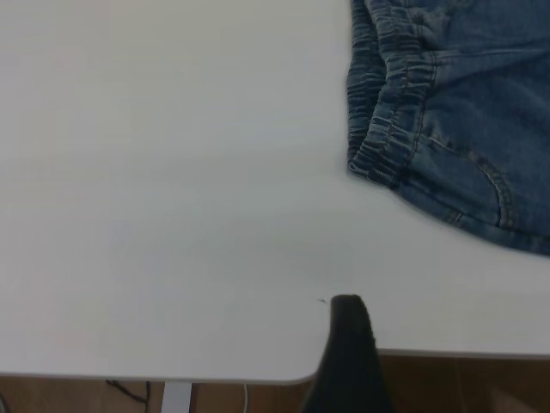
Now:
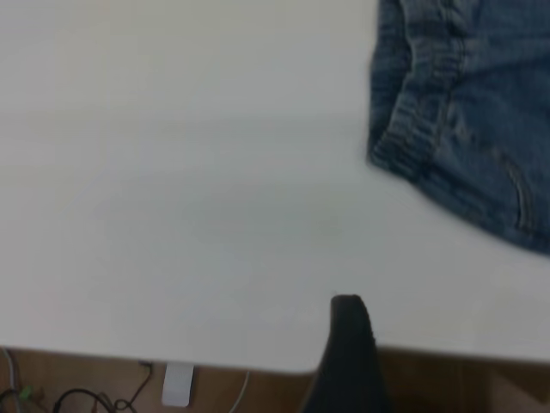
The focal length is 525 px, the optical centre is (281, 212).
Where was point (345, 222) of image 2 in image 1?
[331, 232]
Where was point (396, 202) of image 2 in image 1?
[380, 210]
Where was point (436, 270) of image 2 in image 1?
[424, 274]
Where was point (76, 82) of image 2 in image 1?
[62, 113]
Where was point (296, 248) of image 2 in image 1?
[285, 260]
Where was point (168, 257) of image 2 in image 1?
[158, 277]
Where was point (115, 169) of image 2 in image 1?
[103, 195]
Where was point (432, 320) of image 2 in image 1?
[423, 322]
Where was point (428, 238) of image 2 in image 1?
[413, 243]
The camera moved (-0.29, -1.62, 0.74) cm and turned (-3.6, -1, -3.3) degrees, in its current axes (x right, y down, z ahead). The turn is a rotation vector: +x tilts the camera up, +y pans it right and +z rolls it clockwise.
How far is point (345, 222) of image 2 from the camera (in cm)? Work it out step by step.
Same point in image 1: (331, 232)
Lens distortion: small
Without the rotation = (331, 232) rotated by (3.6, 1, 3.3) degrees = (340, 202)
Shift in y = 202 - 222 = -20 px
Pixels from centre = 202 - 212 = -10 px
Depth = (focal length · move down - pixels from centre · move ahead) / shift = (525 · (-1.62) - (-10) · 0.74) / (-20) = (-850.5 - (-7.4)) / (-20) = -843.1 / (-20) = 42.2 cm
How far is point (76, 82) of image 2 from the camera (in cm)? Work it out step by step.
Same point in image 1: (62, 113)
Lens distortion: small
Without the rotation = (62, 113) rotated by (3.6, 1, 3.3) degrees = (77, 67)
Shift in y = 67 - 82 = -15 px
Pixels from centre = 67 - 212 = -145 px
Depth = (focal length · move down - pixels from centre · move ahead) / shift = (525 · (-1.62) - (-145) · 0.74) / (-15) = (-850.5 - (-107.3)) / (-15) = -743.2 / (-15) = 49.5 cm
